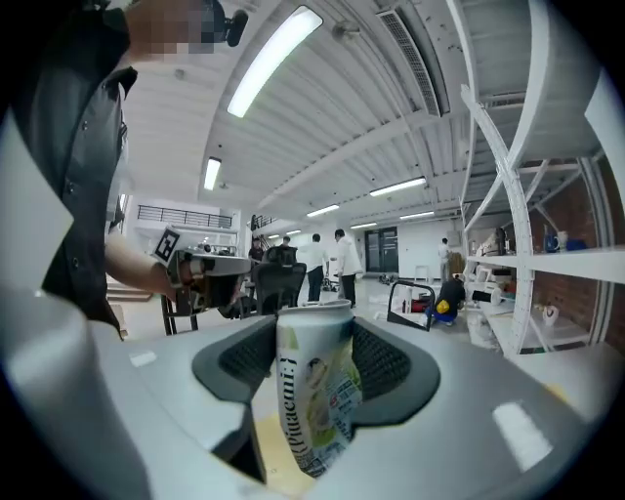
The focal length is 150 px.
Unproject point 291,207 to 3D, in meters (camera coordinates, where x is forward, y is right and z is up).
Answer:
(4.959, -0.919, 1.373)

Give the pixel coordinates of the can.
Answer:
[315,391]

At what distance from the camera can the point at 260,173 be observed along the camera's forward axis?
2867 millimetres

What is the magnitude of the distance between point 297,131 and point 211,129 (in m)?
1.271

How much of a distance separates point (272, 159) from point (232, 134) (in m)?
0.861

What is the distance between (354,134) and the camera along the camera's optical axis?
1853 mm

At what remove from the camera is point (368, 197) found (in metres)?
4.041

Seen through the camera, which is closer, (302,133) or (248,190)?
(302,133)

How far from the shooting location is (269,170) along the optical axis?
279.4 cm

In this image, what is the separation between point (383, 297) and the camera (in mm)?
3313

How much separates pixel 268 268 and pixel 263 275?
7.1 centimetres

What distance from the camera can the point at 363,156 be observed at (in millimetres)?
2367

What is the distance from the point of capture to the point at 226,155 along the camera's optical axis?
2.154m

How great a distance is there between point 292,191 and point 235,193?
1642 millimetres

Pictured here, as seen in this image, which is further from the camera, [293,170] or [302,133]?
[293,170]

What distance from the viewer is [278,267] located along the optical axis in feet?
3.820

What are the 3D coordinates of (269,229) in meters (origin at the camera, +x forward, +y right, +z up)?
(5.864, -2.015, 0.707)

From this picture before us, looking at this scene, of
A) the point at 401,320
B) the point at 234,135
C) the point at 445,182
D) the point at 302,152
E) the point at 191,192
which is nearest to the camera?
the point at 401,320
